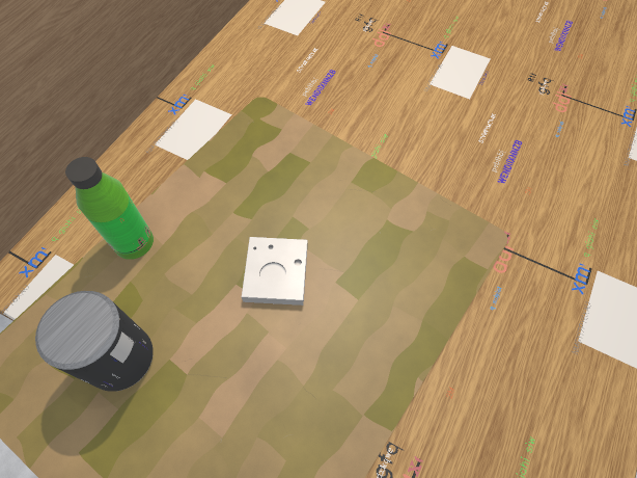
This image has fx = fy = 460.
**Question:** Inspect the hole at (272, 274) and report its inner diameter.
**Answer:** 3.2 centimeters

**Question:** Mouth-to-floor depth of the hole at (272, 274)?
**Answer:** 0.4 centimeters

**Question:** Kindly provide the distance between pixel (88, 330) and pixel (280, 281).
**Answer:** 21.1 centimeters

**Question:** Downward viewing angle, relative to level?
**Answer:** 61°

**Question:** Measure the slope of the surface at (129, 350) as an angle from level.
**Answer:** 90°

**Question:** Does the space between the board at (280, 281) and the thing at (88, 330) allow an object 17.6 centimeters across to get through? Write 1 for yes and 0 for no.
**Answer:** 0

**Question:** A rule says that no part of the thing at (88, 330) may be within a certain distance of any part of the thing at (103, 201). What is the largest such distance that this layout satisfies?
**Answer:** 8.6 centimeters

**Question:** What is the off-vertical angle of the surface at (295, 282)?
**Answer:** 90°

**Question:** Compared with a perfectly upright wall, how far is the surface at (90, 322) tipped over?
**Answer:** 90°

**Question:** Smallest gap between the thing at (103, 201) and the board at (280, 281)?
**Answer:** 12.4 centimeters

